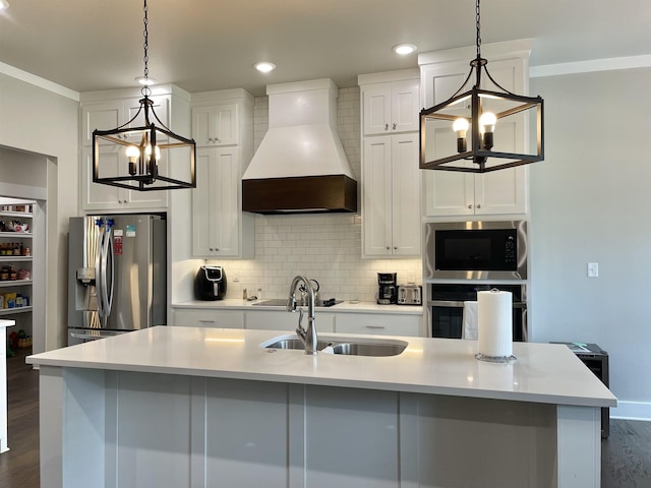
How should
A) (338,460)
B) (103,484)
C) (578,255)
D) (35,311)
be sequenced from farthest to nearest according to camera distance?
(35,311) → (578,255) → (103,484) → (338,460)

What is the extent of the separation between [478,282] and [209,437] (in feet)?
7.58

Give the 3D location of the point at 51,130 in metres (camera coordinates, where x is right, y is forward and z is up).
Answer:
(-2.53, 4.52, 1.05)

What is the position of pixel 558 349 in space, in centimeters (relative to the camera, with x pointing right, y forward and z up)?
(110, 230, -49)

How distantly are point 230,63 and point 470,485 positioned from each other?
3.49 m

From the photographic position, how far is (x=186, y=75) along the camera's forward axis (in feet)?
14.0

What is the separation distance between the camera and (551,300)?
404 cm

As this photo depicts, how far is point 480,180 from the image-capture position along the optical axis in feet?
12.1

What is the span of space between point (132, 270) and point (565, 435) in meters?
3.72

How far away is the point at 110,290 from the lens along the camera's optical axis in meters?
4.37

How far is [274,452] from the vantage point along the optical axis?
6.86 ft

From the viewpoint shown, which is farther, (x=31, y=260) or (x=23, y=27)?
(x=31, y=260)

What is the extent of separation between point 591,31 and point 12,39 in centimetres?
413

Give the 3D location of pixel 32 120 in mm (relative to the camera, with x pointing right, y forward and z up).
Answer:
(-2593, 4328, 1092)

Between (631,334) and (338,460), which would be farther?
(631,334)

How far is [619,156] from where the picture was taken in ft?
12.8

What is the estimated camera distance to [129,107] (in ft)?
15.2

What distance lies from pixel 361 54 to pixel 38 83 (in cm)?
290

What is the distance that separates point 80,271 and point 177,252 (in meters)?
0.87

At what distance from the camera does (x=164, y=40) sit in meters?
3.57

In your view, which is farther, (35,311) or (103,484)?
(35,311)

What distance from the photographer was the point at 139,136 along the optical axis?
4.68 meters

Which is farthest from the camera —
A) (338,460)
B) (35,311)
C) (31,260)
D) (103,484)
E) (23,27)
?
(31,260)
